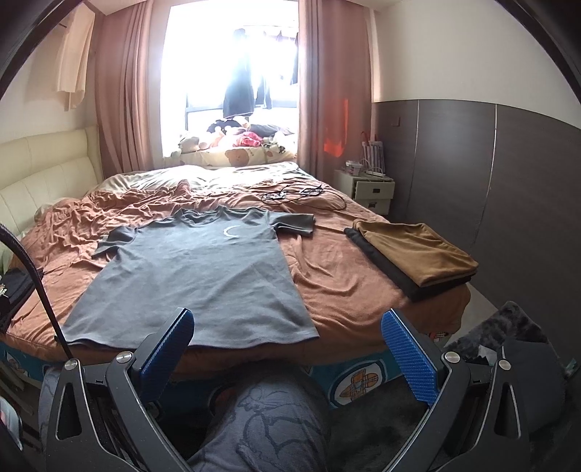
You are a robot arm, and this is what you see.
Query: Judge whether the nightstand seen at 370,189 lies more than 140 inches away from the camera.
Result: No
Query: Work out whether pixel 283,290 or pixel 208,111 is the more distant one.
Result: pixel 208,111
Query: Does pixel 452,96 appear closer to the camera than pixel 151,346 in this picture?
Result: No
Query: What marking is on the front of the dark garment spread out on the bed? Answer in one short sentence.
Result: It has a small, pale curved mark near the neckline.
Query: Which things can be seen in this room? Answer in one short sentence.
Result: There is a bed with a brown cover, a dark long-sleeved garment, a folded tan cloth, a small bedside cabinet, curtains, a bright window with clothes hanging in front of it, and dark wall panels.
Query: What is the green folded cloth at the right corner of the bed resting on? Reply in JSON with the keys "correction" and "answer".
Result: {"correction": "The folded cloth is tan or brown, not green.", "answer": "It is resting on something flat and black."}
